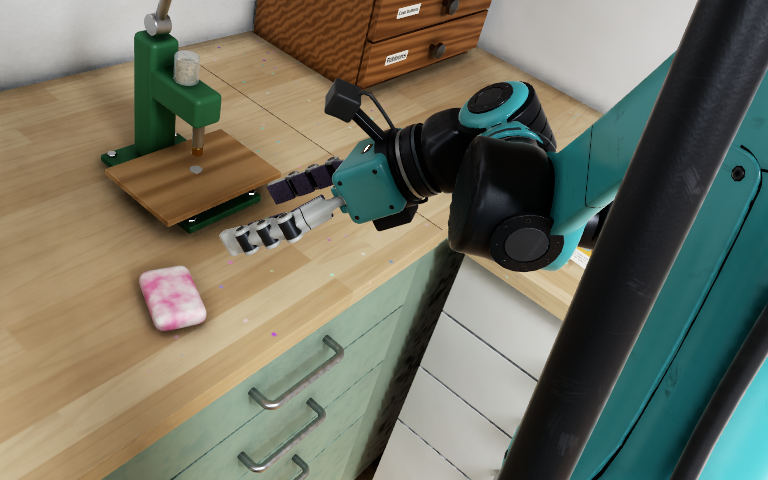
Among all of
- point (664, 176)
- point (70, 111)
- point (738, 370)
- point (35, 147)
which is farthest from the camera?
point (70, 111)

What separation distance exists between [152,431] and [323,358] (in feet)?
1.152

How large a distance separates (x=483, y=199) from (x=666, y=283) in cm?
22.9

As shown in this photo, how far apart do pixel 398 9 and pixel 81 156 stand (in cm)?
60.9

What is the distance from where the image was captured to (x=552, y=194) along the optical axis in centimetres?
43.7

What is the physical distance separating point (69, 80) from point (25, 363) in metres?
0.591

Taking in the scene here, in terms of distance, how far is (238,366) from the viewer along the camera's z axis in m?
0.758

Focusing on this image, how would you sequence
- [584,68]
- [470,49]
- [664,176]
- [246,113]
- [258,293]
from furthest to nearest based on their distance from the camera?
[470,49]
[584,68]
[246,113]
[258,293]
[664,176]

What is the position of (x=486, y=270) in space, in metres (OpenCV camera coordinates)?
(0.163, 0.048, 1.069)

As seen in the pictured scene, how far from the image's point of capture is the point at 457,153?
546 millimetres

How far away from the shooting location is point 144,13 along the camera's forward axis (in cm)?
118.6

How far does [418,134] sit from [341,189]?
0.079m

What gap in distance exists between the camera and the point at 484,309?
3.621 ft

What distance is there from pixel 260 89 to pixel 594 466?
3.662 ft

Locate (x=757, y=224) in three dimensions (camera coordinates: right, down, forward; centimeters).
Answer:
(9.9, -0.4, 17.8)

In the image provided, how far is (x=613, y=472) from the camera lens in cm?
21.8

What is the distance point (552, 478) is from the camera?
15.1 cm

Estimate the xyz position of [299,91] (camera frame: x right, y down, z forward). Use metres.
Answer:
(-0.159, -0.279, 1.266)

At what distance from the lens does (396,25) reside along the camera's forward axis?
49.37 inches

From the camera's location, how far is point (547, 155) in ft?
1.531

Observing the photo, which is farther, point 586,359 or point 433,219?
point 433,219

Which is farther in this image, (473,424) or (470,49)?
(470,49)

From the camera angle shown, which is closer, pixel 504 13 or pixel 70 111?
pixel 70 111
